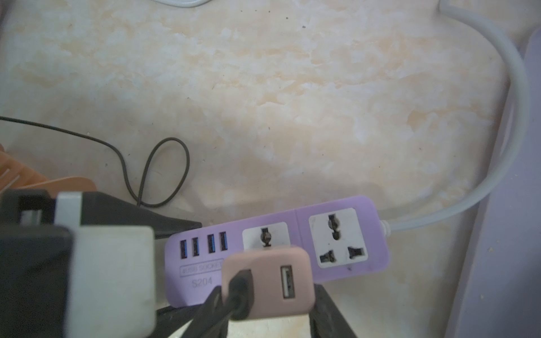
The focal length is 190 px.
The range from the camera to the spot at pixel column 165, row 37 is 8.6 inches.
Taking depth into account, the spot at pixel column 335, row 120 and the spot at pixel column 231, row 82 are 4.4 inches apart.
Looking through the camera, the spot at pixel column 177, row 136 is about 7.5 inches away.
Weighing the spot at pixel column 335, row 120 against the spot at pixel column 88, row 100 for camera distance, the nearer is the spot at pixel column 335, row 120.
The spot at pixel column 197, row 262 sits 5.2 inches from the camera.
